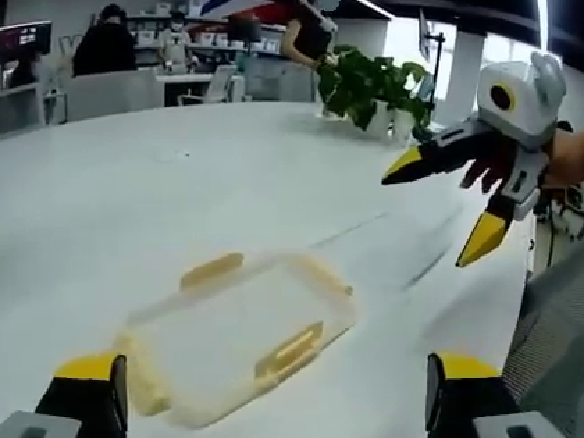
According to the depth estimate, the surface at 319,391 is 0.18 metres from the camera.
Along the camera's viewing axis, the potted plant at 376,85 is 0.76 metres out.
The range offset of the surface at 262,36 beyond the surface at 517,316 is 3.66 metres.
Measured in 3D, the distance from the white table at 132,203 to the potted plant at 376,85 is 0.71 metres.
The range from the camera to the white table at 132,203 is 0.37 metres.
